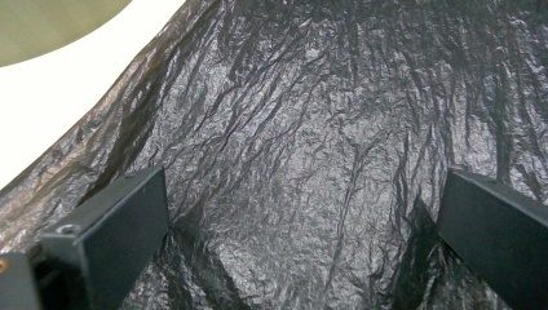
foreground pick, the surface at (454, 124) vs the surface at (304, 295) = surface at (304, 295)
which farther the surface at (43, 110) or the surface at (370, 31) = surface at (370, 31)
the surface at (188, 27) minus the surface at (468, 230) depth (centimeters) = 7.2
camera-to-surface at (313, 180) distance (centimeters) = 11.3
